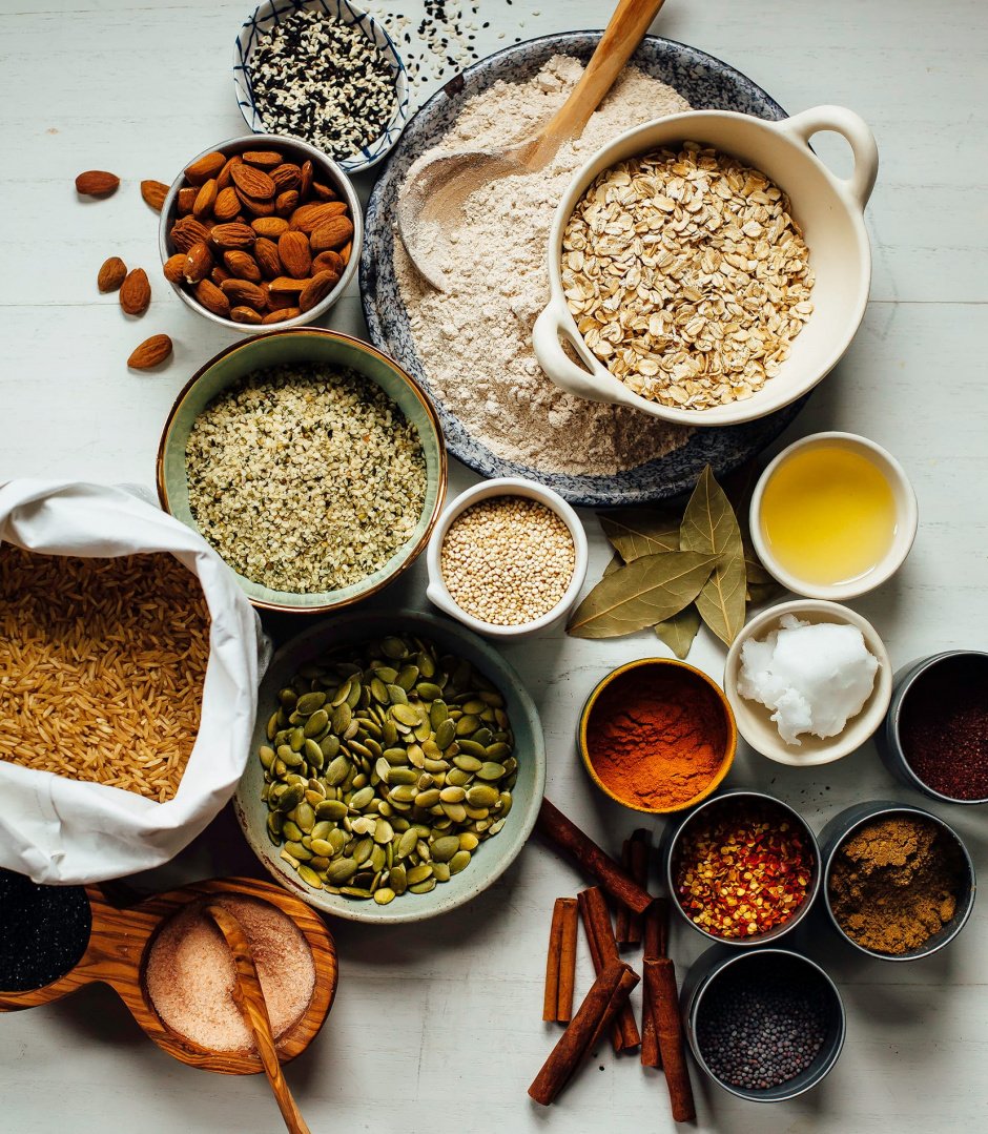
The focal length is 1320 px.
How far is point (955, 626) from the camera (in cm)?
74.6
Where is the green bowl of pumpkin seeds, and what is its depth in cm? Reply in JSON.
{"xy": [390, 766], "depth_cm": 69.5}
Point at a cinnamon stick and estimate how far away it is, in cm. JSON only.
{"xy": [650, 952], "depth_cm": 71.8}
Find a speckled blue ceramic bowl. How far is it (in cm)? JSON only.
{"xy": [395, 321], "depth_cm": 70.5}
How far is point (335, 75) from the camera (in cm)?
71.1
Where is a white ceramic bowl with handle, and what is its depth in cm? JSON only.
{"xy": [815, 218], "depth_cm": 66.9}
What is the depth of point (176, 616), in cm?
65.7
